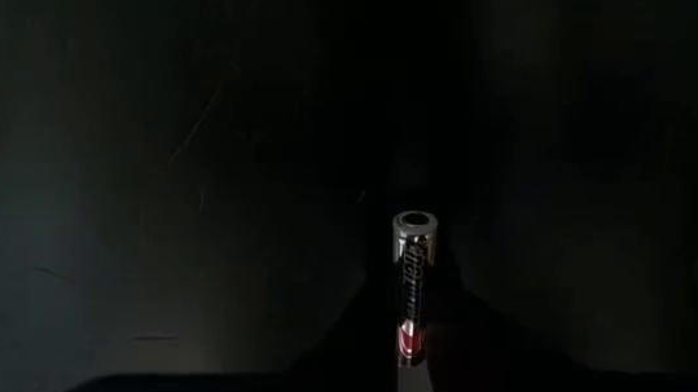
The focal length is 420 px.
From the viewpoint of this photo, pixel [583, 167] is 9 cm away.
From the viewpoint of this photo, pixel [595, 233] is 9 cm away.
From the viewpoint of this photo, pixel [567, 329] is 11 cm away.
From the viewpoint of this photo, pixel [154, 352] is 13 cm away.
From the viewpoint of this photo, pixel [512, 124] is 8 cm away.
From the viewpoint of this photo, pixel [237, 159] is 9 cm away.
